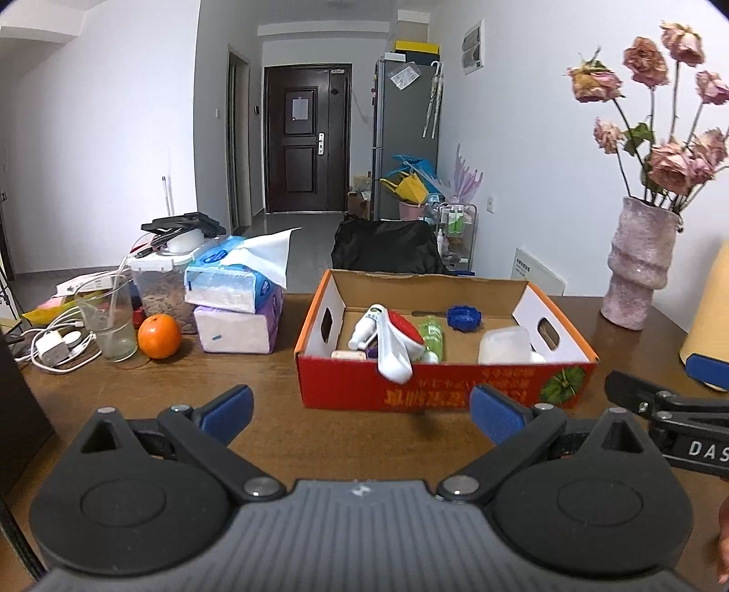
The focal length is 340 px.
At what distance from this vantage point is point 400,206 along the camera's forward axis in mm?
2723

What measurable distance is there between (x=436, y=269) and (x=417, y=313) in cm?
100.1

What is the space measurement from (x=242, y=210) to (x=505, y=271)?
10.081 ft

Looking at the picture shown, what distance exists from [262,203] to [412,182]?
8.662 feet

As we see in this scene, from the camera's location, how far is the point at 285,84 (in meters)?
3.772

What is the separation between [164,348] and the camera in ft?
1.277

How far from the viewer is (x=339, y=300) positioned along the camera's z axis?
0.512 meters

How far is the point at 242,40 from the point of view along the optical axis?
9.043ft

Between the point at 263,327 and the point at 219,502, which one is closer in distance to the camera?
the point at 219,502

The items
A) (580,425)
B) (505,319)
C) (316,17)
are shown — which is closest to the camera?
(580,425)

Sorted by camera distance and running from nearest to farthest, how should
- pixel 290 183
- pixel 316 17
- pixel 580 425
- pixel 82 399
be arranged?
pixel 580 425
pixel 82 399
pixel 316 17
pixel 290 183

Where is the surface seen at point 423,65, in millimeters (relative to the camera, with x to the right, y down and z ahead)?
(513, -2038, 2373)

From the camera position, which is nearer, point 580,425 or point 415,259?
point 580,425

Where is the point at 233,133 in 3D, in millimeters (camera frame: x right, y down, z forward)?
(-1427, -1883, 3240)

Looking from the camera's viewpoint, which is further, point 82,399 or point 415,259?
point 415,259

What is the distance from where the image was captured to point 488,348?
38.0cm

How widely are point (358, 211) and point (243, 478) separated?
4.220 metres

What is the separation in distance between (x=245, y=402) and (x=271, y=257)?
345 mm

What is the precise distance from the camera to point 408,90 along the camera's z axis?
2.475 metres

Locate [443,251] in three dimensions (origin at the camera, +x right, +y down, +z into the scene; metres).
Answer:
(0.494, -0.320, 2.046)

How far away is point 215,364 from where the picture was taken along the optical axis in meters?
0.404

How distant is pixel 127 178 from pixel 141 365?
2.642 meters

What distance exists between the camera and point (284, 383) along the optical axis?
0.383 meters
